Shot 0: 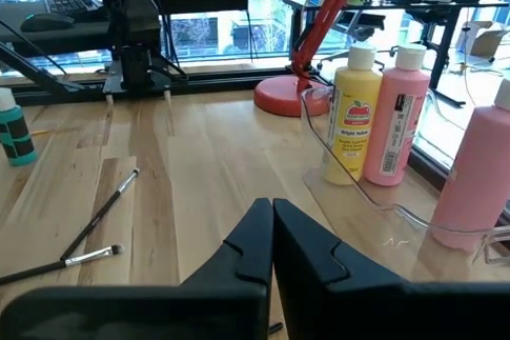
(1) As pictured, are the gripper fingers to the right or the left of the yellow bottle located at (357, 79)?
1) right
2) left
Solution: 2
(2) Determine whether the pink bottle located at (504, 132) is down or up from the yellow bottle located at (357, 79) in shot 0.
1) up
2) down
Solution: 2
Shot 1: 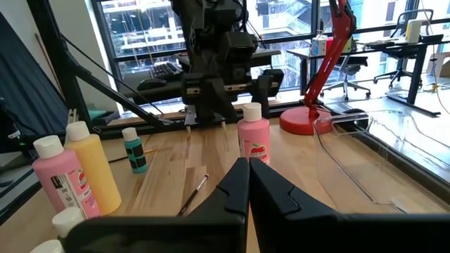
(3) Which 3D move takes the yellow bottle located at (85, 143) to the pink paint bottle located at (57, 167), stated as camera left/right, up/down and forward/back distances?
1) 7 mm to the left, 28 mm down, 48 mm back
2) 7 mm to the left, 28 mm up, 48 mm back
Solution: 1
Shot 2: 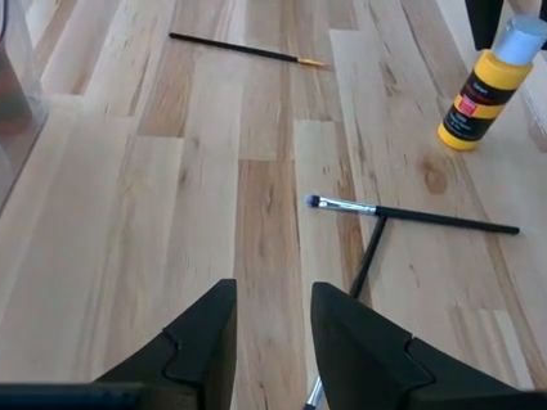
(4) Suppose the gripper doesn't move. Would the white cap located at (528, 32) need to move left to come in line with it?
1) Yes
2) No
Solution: 1
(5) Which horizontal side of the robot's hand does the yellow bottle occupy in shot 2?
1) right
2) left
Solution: 1
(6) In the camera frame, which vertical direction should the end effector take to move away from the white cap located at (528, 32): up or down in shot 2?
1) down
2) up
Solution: 1
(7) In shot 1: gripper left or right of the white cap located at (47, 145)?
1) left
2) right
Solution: 2
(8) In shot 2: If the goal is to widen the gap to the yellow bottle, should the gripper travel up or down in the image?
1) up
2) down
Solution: 2
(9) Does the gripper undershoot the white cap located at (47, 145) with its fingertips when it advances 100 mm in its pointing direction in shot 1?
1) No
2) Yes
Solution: 2
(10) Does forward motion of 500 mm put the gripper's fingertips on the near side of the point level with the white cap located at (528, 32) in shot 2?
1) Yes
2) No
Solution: 2
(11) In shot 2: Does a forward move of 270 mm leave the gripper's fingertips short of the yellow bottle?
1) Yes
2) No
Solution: 2
